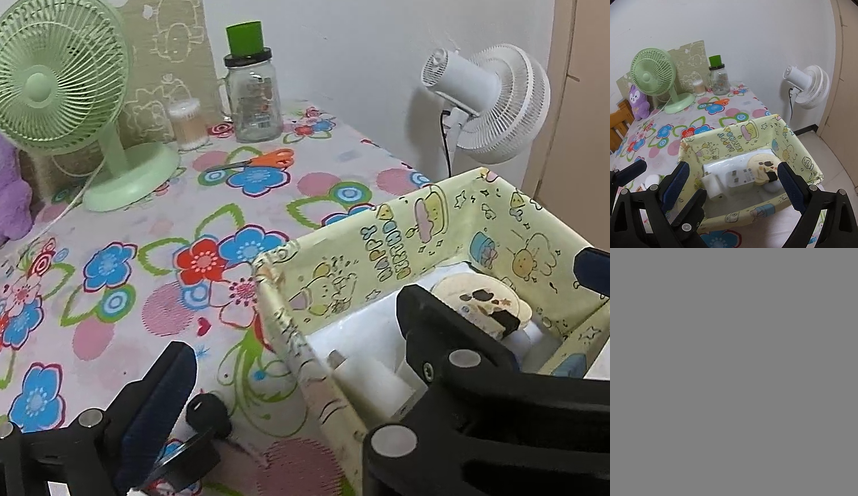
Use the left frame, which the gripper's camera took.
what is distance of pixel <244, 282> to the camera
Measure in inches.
~12.6 in

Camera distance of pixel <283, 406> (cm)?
~23.0 cm

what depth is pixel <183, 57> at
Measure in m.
~0.515 m

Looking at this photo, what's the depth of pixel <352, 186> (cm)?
~41.2 cm

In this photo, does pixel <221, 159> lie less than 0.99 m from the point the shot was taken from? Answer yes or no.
yes

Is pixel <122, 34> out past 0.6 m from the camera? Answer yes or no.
no

